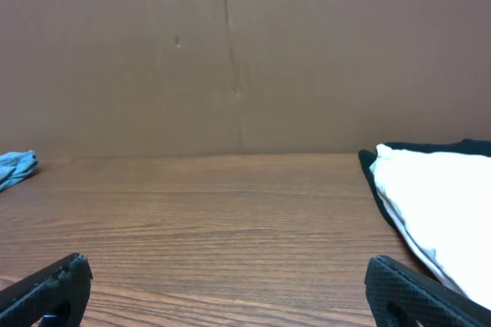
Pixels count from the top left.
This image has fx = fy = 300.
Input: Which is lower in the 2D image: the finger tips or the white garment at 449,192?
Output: The finger tips.
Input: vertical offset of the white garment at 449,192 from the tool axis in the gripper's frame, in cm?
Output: Down 12.5 cm.
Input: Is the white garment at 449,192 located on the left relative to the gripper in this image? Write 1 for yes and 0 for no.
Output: 0
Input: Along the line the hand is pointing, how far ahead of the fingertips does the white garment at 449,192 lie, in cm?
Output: ~26.5 cm.
